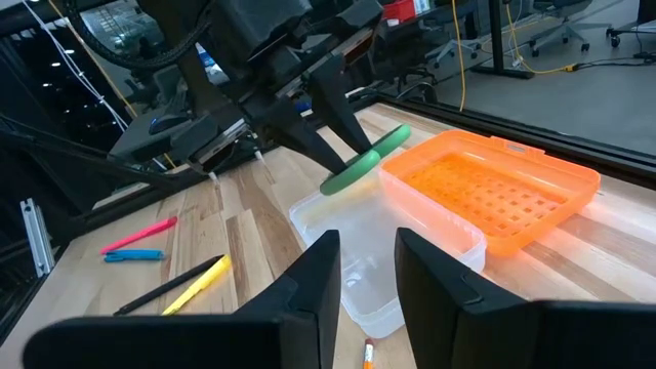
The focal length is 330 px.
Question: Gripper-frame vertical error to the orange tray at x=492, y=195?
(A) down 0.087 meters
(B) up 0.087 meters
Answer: (A)

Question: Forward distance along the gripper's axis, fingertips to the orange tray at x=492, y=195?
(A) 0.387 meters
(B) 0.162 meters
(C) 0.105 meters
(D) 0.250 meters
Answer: (D)

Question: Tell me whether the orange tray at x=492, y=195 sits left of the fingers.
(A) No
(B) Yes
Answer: (A)

